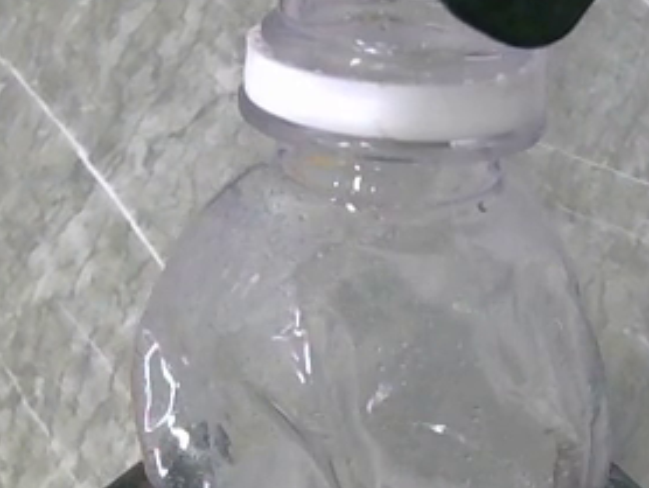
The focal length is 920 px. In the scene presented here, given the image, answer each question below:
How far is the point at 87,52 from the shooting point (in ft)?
1.425

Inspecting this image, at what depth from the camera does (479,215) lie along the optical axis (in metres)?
0.092

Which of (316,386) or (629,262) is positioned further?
(629,262)

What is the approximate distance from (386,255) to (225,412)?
0.075 ft

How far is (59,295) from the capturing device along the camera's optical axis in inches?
15.34

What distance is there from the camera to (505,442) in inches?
3.54

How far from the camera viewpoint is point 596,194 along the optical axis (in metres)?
0.356

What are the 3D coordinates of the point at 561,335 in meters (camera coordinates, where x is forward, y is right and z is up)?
(0.094, 0.025, -0.010)

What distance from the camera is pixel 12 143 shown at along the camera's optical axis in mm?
424

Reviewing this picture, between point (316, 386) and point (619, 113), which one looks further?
point (619, 113)

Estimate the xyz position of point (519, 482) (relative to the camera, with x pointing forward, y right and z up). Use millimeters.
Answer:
(90, 20, -24)

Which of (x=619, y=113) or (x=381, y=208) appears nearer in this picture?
(x=381, y=208)

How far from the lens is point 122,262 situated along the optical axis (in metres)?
0.389

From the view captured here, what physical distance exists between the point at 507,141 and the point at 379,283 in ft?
0.063

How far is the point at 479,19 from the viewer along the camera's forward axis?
76mm

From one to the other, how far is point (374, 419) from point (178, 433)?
2.2 centimetres

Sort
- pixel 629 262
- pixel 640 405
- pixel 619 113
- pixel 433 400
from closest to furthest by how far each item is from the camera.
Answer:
pixel 433 400 < pixel 640 405 < pixel 629 262 < pixel 619 113

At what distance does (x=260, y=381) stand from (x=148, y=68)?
0.351m

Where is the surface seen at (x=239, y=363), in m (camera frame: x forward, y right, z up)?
(0.093, -0.008, -0.012)

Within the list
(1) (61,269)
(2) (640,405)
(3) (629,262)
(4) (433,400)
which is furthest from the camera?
(1) (61,269)

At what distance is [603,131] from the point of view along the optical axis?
366 mm
